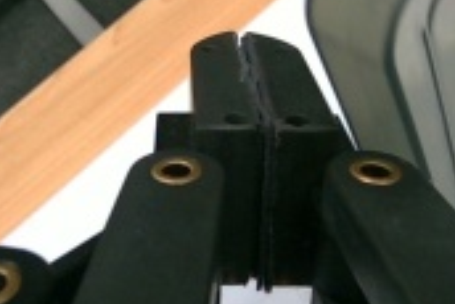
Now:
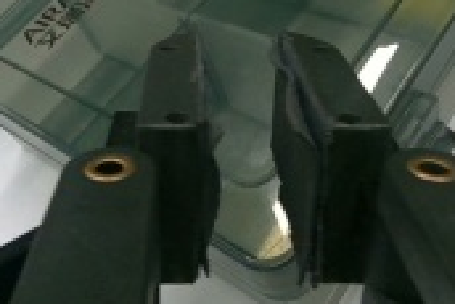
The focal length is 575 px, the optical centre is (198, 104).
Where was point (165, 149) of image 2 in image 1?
on the gripper
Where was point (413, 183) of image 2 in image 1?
on the gripper
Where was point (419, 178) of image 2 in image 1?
on the gripper
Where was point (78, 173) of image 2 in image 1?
on the gripper
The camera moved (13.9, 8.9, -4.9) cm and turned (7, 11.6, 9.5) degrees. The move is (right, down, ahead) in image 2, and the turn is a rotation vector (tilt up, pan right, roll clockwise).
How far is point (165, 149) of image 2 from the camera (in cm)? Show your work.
In image 1: it moves with the camera, so can't triangulate
Depth by eye ≈ 8.0 cm
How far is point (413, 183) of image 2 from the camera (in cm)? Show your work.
In image 1: it moves with the camera, so can't triangulate
Depth by eye ≈ 7.2 cm
